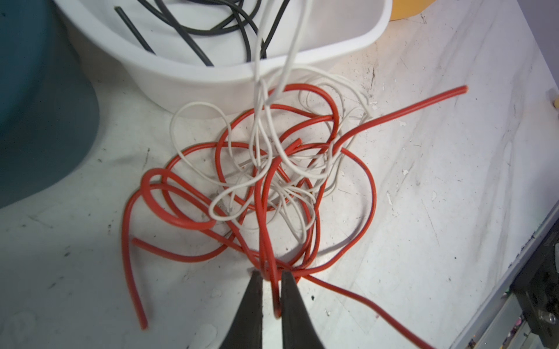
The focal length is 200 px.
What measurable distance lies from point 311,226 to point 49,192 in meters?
0.151

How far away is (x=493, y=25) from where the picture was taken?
296mm

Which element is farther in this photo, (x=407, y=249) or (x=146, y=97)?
(x=407, y=249)

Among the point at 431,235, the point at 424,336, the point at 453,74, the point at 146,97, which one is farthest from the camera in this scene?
the point at 453,74

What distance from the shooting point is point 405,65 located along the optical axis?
8.39 inches

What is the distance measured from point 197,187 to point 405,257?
0.179 m

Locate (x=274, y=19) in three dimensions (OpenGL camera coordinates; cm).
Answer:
(0.0, 11.8, -16.3)

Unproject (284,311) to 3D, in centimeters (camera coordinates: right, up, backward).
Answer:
(0.4, -4.7, -7.0)

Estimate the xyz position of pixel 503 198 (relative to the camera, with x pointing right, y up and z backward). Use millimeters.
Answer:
(271, -29, -232)

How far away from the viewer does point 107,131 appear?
0.114 m

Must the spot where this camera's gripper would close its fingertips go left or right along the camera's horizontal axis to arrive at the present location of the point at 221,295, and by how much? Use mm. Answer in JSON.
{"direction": "left", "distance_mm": 31}

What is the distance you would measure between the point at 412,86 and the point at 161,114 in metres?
0.243

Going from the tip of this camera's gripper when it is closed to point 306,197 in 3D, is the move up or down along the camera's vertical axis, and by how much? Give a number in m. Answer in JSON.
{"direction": "up", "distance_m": 0.033}

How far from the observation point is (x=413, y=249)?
0.174 metres

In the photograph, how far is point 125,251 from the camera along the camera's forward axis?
106mm

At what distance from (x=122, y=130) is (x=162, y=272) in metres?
0.081

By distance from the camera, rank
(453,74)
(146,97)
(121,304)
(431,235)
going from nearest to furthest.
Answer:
(121,304)
(146,97)
(431,235)
(453,74)

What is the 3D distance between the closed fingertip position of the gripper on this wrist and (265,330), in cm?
5.3

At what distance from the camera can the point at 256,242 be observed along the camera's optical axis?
131 millimetres

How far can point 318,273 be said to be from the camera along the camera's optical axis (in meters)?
0.142

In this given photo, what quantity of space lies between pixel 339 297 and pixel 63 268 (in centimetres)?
16.6

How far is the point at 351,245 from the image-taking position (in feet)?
0.493

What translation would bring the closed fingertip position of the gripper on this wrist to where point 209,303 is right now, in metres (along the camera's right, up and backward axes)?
(-0.038, -0.022, -0.023)

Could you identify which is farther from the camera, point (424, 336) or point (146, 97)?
point (424, 336)

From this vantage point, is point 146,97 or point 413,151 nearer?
point 146,97

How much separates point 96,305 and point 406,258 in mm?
217

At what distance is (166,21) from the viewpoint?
0.119 metres
